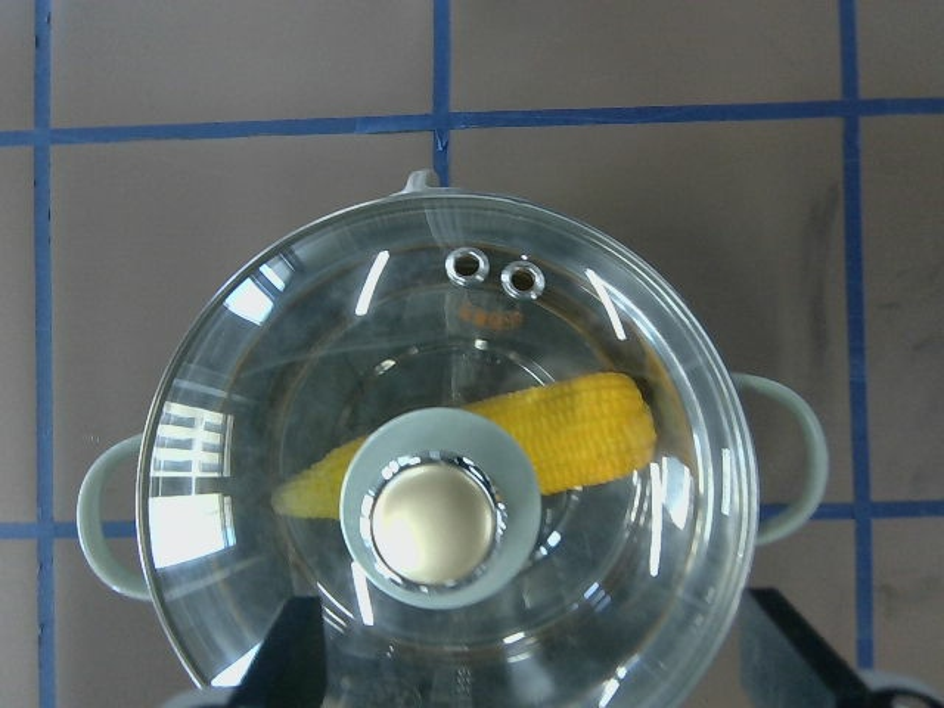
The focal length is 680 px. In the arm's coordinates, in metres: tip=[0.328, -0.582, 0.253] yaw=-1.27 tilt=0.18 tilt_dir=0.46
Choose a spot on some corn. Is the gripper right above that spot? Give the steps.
Corn: pixel (584, 431)
Going straight down, the gripper lands at: (519, 548)
Offset right in the image ≈ 0.033 m
Offset up in the image ≈ 0.035 m
Image right, in the arm's axes = (cos(yaw), sin(yaw)) = (cos(-1.27), sin(-1.27)) = (0.296, -0.955)
Image up, in the arm's axes = (-sin(yaw), cos(yaw)) = (0.955, 0.296)
Move = offset right × image right + offset up × image up = 0.033 × (0.296, -0.955) + 0.035 × (0.955, 0.296) = (0.043, -0.021) m
Goal = tip + move = (0.328, -0.582) + (0.043, -0.021) = (0.371, -0.603) m
Distance to move = √(0.043² + (-0.021)²) = 0.048 m
Lined up (within 0.02 m)? 0.048 ≥ 0.02, so no
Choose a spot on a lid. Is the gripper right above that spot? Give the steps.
Lid: pixel (447, 416)
Going straight down, the gripper lands at: (519, 548)
Offset right in the image ≈ -0.023 m
Offset up in the image ≈ 0.044 m
Image right, in the arm's axes = (cos(yaw), sin(yaw)) = (cos(-1.27), sin(-1.27)) = (0.296, -0.955)
Image up, in the arm's axes = (-sin(yaw), cos(yaw)) = (0.955, 0.296)
Move = offset right × image right + offset up × image up = -0.023 × (0.296, -0.955) + 0.044 × (0.955, 0.296) = (0.035, 0.035) m
Goal = tip + move = (0.328, -0.582) + (0.035, 0.035) = (0.363, -0.547) m
Distance to move = √(0.035² + 0.035²) = 0.049 m
Lined up (within 0.02 m)? 0.049 ≥ 0.02, so no
